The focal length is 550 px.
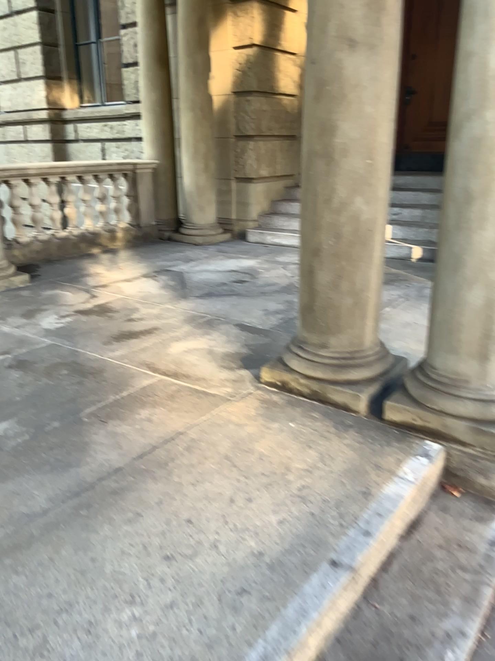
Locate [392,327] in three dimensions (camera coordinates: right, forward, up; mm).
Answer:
(974, 3652, -31)

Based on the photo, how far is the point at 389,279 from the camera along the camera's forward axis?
485 centimetres

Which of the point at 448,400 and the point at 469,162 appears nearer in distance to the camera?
the point at 469,162

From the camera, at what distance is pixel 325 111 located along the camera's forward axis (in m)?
2.32

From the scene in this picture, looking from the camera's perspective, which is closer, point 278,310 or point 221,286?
point 278,310

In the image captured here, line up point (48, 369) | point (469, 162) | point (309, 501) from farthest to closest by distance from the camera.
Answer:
point (48, 369), point (469, 162), point (309, 501)

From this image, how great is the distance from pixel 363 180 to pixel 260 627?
181 centimetres

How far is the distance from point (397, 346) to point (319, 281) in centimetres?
108

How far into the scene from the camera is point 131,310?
412 cm

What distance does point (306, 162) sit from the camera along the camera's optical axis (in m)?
2.49

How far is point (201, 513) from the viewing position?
1.86m

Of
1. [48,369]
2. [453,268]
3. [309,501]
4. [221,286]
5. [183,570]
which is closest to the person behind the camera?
[183,570]

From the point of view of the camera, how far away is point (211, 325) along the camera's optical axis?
3.75 m

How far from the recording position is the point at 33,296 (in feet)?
14.7

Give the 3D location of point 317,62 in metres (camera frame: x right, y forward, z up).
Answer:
(0.30, 2.32, 1.11)

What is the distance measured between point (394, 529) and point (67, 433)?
1.40 meters

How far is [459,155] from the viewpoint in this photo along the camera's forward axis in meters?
2.11

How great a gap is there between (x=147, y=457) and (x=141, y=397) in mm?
566

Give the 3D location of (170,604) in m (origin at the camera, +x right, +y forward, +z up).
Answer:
(-0.21, 1.49, -0.77)

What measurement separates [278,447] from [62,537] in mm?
920

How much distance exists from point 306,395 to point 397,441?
53cm

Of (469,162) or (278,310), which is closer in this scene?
(469,162)

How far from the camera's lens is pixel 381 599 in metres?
1.71
